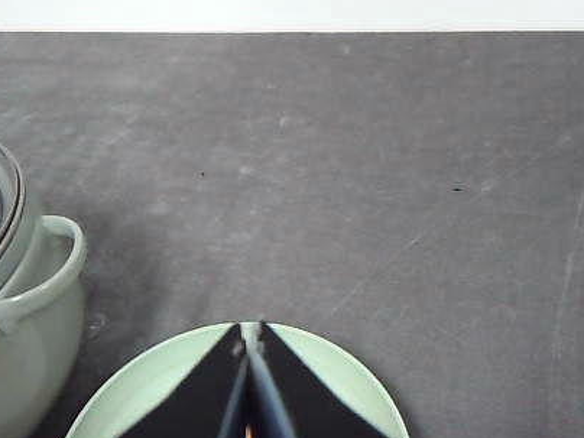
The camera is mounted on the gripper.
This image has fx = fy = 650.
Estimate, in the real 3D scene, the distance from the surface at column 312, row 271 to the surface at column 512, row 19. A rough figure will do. 42 centimeters
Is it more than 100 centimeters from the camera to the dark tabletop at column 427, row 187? No
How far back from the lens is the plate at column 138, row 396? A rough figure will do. 40 centimeters
